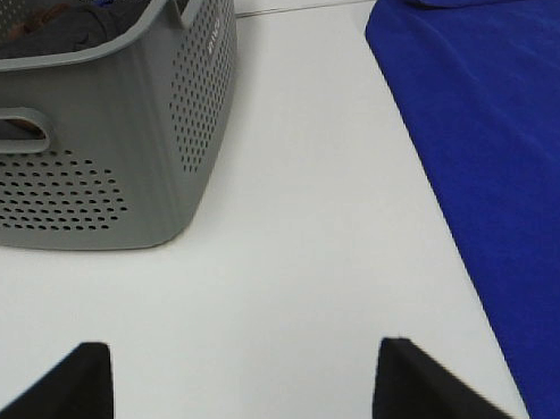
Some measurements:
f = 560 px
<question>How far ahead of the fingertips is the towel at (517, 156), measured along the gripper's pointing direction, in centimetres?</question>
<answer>The forward offset of the towel at (517, 156) from the gripper's fingertips along the gripper's axis is 37.5 centimetres.</answer>
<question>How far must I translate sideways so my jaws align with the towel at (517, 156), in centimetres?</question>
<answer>With respect to the gripper tips, the lateral displacement of the towel at (517, 156) is 24.4 centimetres to the right.</answer>
